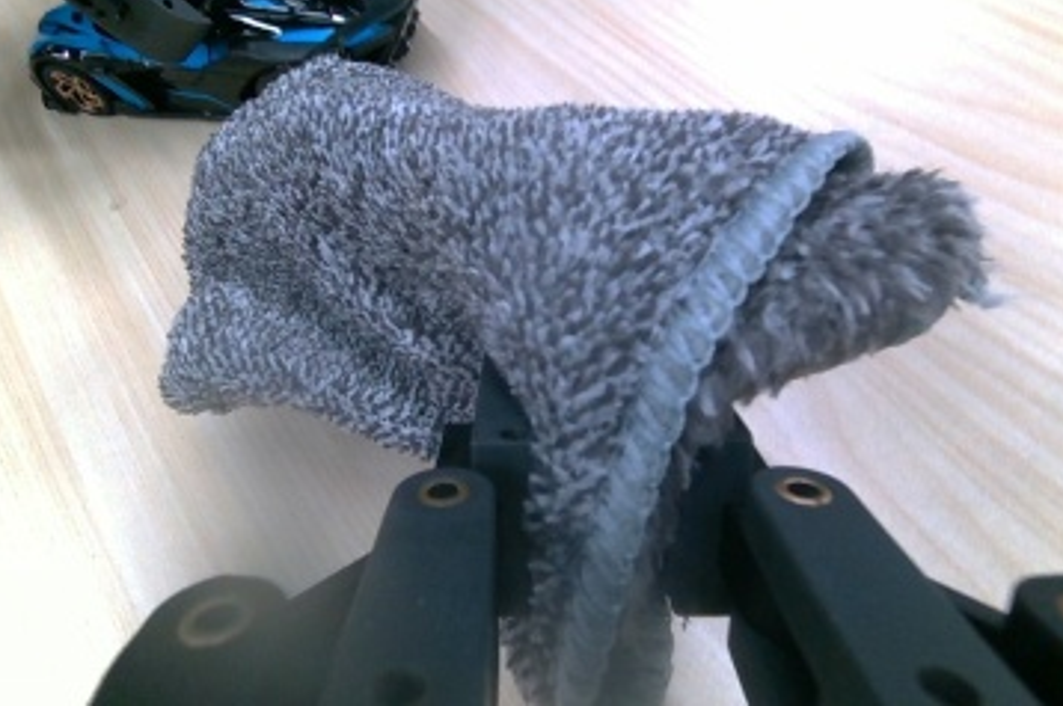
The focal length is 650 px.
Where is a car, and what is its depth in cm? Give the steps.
Location: (194, 45)
Edge pixels: (31, 56), (405, 56)
Apparent size = 405 - 31 = 374 px
True size: about 12.3 cm
Distance = focal length * true size / apparent size = 650 * 12.3 / 374 = 21.4 cm
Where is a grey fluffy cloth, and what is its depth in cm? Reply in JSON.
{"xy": [494, 247], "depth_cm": 8.6}
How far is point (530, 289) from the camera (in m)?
0.082
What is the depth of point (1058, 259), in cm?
16.2
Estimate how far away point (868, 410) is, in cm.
15.0
